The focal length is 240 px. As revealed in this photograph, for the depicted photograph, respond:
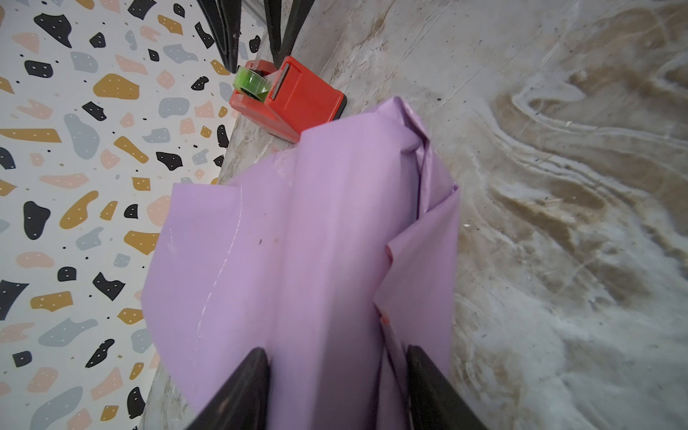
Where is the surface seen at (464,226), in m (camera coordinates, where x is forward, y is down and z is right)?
(0.134, -0.001, 0.070)

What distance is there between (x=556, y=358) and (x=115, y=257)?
57.1cm

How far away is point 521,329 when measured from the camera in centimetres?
10.5

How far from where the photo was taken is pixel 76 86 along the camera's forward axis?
0.388 metres

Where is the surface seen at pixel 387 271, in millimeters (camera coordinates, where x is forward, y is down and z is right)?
(77, 13, 15)

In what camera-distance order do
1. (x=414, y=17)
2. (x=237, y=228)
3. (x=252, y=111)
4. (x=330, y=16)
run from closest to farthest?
(x=237, y=228) → (x=414, y=17) → (x=252, y=111) → (x=330, y=16)

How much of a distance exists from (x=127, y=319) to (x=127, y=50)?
449 mm

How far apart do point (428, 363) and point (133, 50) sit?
643 mm

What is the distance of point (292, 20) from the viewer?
213mm

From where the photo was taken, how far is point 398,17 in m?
0.228

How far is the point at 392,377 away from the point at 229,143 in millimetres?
538

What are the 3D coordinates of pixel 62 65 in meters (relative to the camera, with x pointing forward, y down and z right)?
(0.377, -0.240, -0.434)

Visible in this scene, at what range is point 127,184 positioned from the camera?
0.428 m

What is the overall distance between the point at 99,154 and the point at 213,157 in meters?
0.179

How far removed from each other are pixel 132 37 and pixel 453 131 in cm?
59.5

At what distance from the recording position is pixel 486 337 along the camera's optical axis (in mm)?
113

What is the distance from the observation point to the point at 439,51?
0.597ft

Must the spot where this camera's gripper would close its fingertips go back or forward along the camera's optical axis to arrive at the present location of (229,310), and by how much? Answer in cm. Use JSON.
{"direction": "forward", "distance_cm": 2.7}

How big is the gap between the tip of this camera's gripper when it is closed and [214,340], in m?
0.066

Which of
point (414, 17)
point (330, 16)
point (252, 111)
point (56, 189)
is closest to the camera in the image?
point (414, 17)

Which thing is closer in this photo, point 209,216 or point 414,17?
point 209,216

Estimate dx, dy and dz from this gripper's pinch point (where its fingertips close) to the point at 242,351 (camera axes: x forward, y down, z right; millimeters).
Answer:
(12, 0, -42)

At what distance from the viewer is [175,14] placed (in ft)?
1.591

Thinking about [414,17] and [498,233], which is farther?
[414,17]

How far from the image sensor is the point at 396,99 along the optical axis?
3.67 inches

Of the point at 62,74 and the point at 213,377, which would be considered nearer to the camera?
the point at 213,377

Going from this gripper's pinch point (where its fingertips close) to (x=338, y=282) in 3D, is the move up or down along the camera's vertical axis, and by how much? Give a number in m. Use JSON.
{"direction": "up", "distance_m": 0.036}
